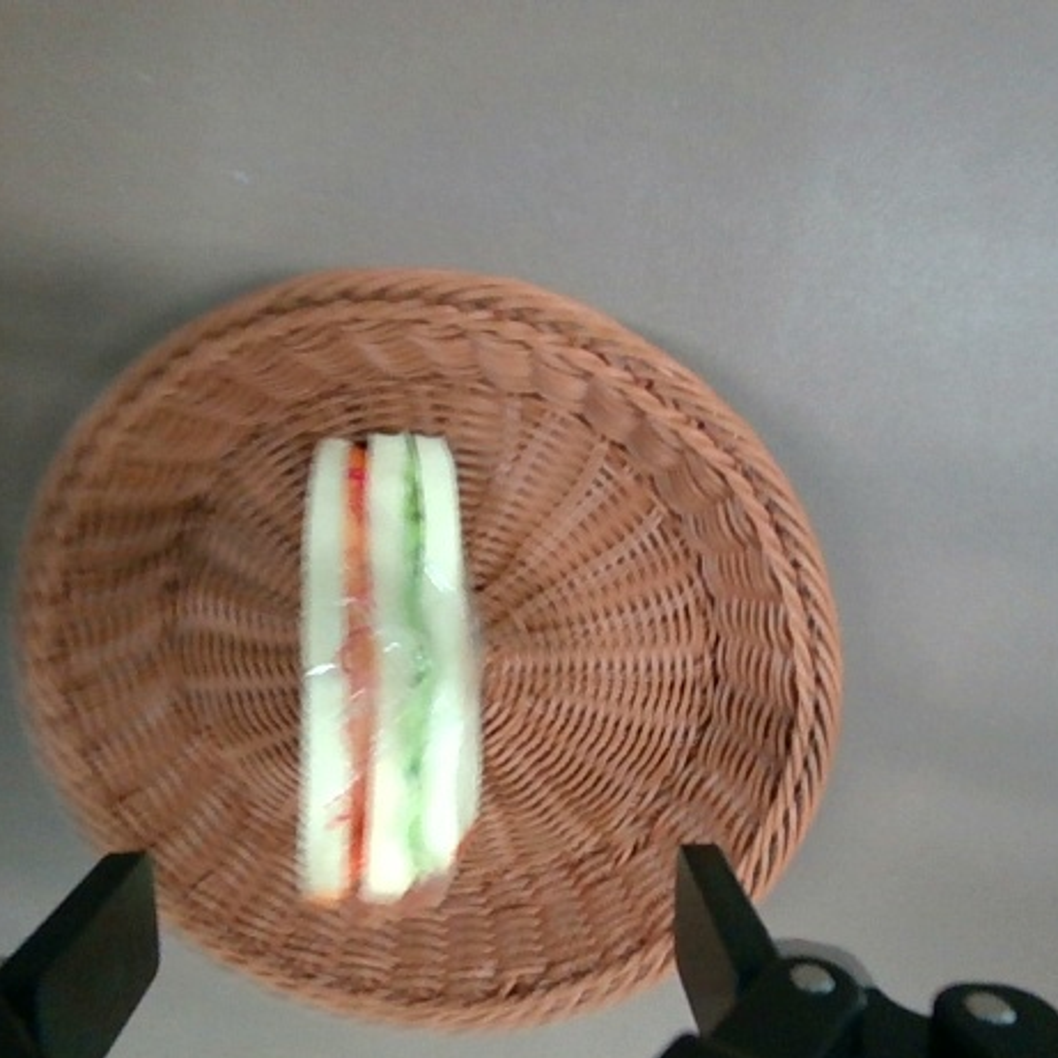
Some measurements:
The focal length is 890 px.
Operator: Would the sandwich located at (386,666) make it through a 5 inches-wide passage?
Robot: yes
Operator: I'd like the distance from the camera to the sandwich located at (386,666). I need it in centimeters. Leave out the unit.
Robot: 27.8
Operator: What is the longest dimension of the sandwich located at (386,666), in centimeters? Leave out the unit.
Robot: 15.3
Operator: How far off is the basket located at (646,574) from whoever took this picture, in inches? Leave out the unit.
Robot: 13.2
